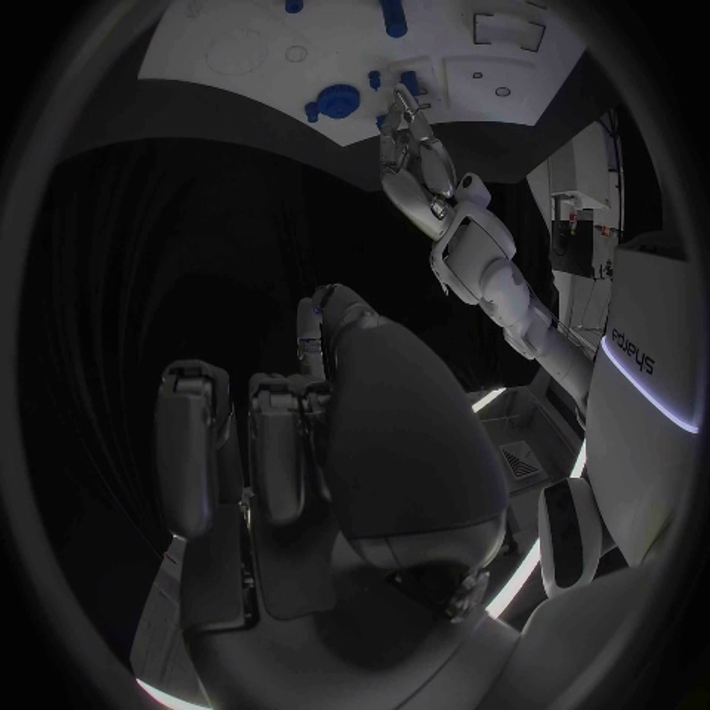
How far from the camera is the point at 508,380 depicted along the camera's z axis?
4.254ft

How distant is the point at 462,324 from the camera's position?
113.5 centimetres

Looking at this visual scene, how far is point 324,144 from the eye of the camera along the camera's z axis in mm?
341

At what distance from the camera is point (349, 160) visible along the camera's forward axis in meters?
0.442

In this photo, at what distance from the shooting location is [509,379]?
129.0cm

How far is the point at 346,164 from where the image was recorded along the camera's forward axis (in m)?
0.474

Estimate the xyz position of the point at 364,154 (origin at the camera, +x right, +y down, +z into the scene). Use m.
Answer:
(0.037, -0.416, 0.413)

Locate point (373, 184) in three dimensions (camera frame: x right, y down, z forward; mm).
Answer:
(92, -546, 677)

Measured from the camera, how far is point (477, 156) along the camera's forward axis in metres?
0.346

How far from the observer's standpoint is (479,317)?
1.114m

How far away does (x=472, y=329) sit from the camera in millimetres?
1149
